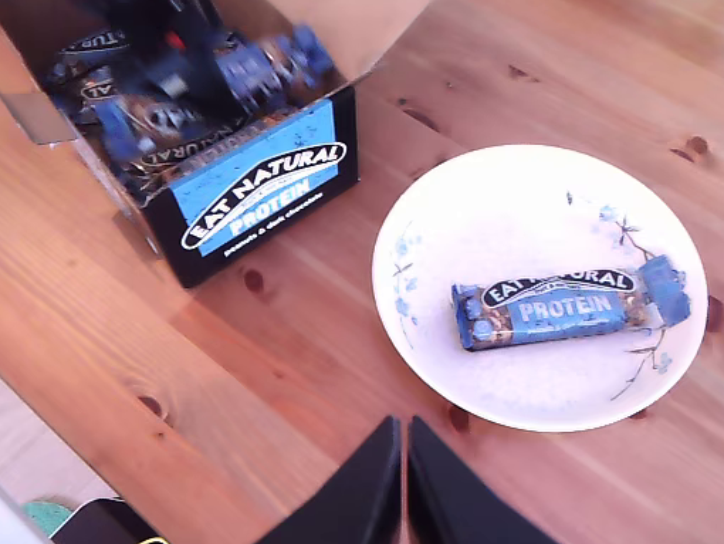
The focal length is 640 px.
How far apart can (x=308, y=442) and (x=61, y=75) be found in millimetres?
332

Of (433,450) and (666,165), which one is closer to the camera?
(433,450)

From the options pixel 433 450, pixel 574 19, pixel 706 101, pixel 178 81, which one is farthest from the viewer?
pixel 574 19

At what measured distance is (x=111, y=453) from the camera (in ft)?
1.196

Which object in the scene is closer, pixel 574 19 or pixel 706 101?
pixel 706 101

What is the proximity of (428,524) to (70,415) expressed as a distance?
33.6 centimetres

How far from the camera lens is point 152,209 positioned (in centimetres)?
34.0

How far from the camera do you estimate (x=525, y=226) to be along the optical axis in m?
0.425

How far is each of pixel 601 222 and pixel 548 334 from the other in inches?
3.89

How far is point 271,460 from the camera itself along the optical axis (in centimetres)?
35.9

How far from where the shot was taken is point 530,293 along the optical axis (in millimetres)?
376

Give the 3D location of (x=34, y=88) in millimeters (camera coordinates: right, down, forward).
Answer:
(-251, -140, 516)

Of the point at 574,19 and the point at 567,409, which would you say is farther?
the point at 574,19

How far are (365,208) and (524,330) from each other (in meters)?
0.145

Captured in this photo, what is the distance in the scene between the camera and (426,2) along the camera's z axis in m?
0.374

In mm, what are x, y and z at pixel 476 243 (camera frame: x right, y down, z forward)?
(75, -19, 419)

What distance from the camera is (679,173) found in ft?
1.495

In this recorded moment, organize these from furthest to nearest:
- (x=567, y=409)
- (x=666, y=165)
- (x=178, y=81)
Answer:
1. (x=666, y=165)
2. (x=567, y=409)
3. (x=178, y=81)

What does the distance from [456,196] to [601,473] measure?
0.192m

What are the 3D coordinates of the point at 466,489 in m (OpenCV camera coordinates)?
(0.016, 0.033, 0.096)

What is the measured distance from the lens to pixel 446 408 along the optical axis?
0.371 m

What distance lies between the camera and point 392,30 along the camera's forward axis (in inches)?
14.95

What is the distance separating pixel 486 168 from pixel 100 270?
10.25 inches
